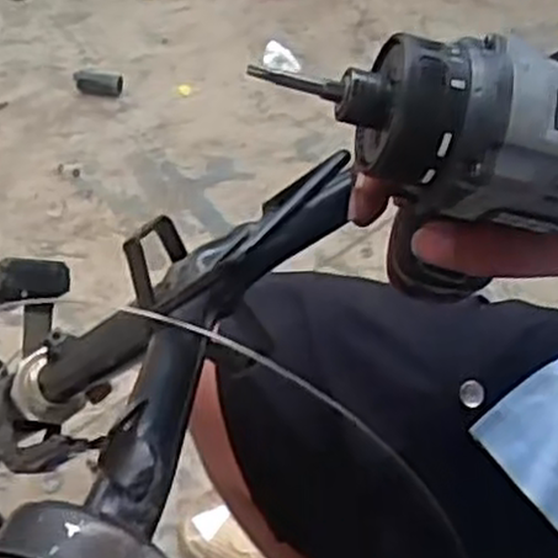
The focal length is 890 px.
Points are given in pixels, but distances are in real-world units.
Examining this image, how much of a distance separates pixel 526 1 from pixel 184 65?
0.685 meters

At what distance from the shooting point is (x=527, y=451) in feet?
1.676

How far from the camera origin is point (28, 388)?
545mm

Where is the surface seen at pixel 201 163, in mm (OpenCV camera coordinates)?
(-122, -184, 1407)

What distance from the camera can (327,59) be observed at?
5.203ft

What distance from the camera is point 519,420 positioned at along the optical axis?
518 millimetres

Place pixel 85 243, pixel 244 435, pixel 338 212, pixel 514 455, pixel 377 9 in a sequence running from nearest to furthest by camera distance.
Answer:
pixel 338 212 < pixel 514 455 < pixel 244 435 < pixel 85 243 < pixel 377 9

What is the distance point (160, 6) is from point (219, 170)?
18.07 inches

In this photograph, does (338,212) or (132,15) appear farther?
(132,15)

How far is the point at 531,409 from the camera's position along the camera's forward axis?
1.708ft

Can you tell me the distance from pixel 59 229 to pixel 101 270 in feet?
0.343

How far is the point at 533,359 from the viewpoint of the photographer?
53.8cm

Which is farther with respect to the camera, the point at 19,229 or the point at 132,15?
the point at 132,15

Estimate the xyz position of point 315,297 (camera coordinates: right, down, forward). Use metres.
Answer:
(0.024, 0.012, 0.575)

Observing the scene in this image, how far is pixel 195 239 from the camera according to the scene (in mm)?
1345

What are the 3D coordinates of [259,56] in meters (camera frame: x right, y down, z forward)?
(-0.036, -0.400, 1.574)

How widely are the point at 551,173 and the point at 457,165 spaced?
0.029 metres

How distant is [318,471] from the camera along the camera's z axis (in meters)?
0.575

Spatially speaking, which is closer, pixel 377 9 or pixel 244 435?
pixel 244 435

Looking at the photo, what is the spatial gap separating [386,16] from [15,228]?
0.776m

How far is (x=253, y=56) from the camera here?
157.8 centimetres

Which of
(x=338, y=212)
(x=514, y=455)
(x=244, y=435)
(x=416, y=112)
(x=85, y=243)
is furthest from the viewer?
(x=85, y=243)

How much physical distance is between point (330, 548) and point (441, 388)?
5.61 inches
